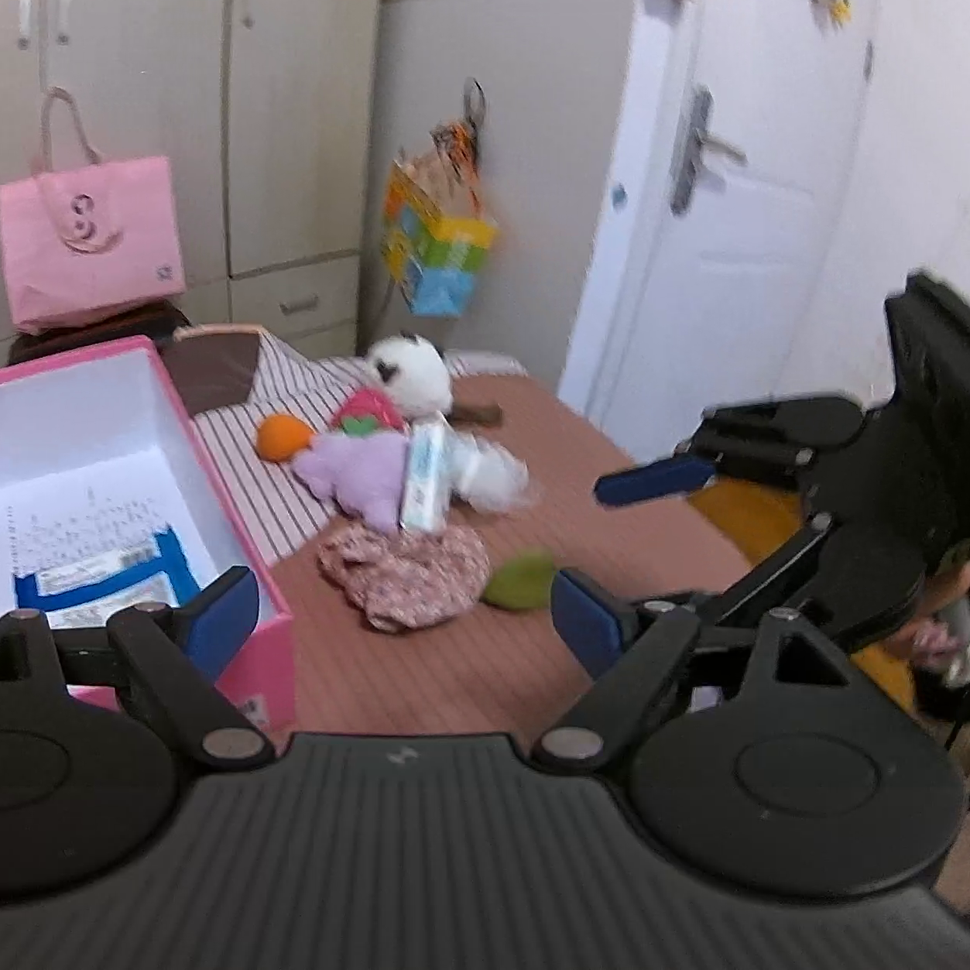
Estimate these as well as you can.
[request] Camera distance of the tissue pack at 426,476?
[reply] Roughly 40.5 cm from the viewpoint.
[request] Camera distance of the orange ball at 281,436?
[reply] Roughly 46.2 cm from the viewpoint.
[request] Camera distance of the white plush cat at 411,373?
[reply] Roughly 51.7 cm from the viewpoint.
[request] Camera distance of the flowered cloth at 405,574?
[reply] Roughly 34.3 cm from the viewpoint.
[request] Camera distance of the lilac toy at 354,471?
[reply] Roughly 43.1 cm from the viewpoint.
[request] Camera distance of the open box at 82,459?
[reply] Roughly 43.2 cm from the viewpoint.
